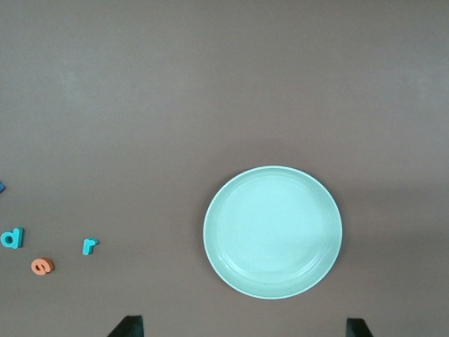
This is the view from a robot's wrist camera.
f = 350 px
1. The blue plate less wide than 10 centimeters? True or false?
false
2. The blue plate is how far from the camera? Tell me briefly.
50.5 centimeters or so.
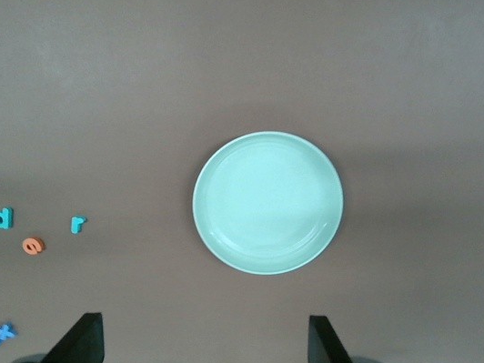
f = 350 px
3. The green plate less wide than 10 centimeters? True or false?
false
4. The green plate is how far from the camera? Tell me briefly.
48.5 centimeters or so.
